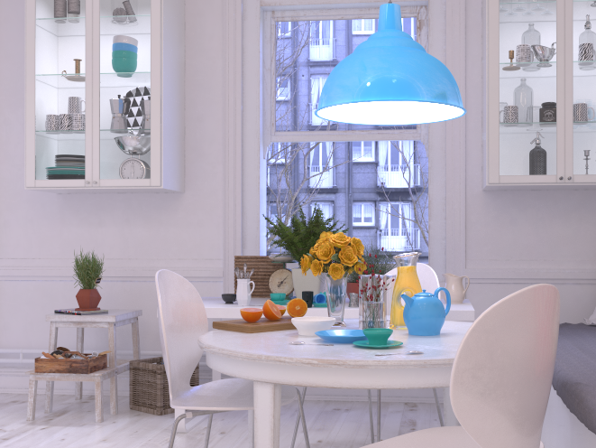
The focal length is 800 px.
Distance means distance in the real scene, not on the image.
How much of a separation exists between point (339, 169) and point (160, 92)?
3.78 m

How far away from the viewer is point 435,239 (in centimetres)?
471

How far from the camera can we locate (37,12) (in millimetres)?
4706

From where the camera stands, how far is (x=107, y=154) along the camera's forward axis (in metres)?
4.61

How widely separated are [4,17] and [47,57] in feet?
2.37

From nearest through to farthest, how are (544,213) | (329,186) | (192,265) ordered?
1. (544,213)
2. (192,265)
3. (329,186)

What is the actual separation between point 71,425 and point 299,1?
2747mm

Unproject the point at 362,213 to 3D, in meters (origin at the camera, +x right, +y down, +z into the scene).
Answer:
(0.65, -0.10, 8.10)

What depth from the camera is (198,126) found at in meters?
4.94

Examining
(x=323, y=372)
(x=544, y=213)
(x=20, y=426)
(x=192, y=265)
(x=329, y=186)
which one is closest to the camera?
(x=323, y=372)

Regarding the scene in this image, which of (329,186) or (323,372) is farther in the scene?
(329,186)

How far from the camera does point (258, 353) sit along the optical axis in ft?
7.15

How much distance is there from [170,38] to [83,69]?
1.72 ft

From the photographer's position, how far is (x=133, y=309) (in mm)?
4981

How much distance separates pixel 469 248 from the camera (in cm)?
463

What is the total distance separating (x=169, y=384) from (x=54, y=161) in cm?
253

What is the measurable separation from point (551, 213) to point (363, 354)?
2.77m

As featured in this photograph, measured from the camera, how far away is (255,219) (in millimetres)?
4899

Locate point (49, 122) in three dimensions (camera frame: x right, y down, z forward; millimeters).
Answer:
(-1419, -579, 4677)

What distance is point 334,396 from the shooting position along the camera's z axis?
4692 mm

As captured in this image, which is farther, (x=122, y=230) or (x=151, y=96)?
(x=122, y=230)

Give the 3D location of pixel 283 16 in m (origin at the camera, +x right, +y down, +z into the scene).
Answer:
(-0.09, -1.28, 4.99)

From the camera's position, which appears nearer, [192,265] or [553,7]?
[553,7]
